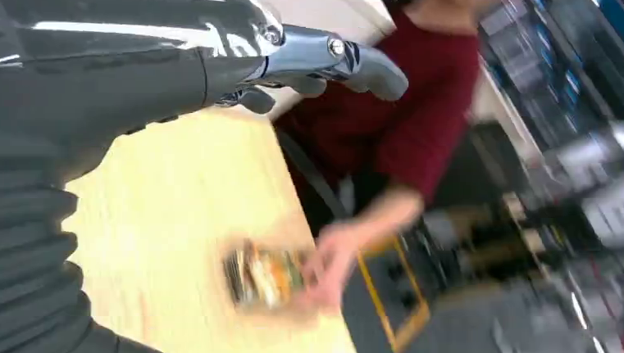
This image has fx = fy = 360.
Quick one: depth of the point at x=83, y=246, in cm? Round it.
approx. 29 centimetres
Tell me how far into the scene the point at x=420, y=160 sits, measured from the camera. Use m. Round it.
approx. 0.58 metres
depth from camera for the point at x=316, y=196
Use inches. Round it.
approx. 28 inches
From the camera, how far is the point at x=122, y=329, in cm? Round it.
approx. 29 centimetres
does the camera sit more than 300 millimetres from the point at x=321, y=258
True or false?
true
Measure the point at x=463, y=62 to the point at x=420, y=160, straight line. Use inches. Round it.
approx. 8 inches
